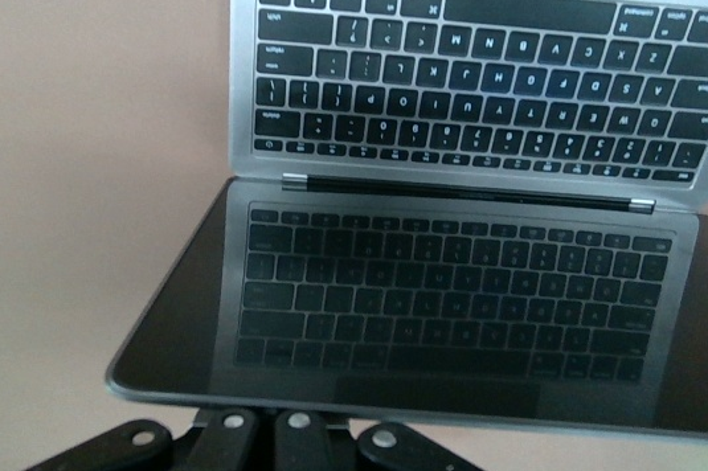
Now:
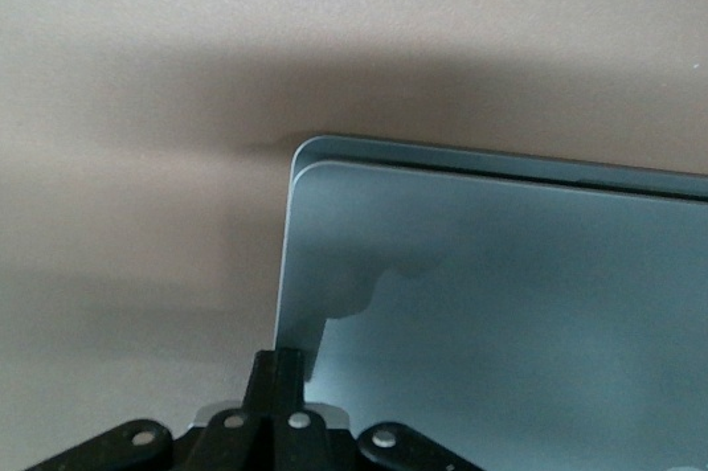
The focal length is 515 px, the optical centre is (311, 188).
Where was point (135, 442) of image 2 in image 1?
on the gripper
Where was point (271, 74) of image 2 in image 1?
out of view
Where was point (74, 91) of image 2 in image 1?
out of view
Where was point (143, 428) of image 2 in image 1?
on the gripper
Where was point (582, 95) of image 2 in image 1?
out of view
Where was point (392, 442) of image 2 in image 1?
on the gripper
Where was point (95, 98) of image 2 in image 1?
out of view
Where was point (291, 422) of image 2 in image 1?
on the gripper
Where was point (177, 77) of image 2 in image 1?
out of view
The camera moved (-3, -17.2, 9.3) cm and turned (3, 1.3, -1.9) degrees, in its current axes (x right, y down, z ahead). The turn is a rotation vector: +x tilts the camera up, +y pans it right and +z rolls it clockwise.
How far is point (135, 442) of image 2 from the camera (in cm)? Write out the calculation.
In image 1: it moves with the camera, so can't triangulate
Estimated depth ≈ 10.7 cm
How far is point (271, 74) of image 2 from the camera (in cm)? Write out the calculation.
In image 1: out of view, so can't triangulate
Estimated depth ≈ 14.6 cm
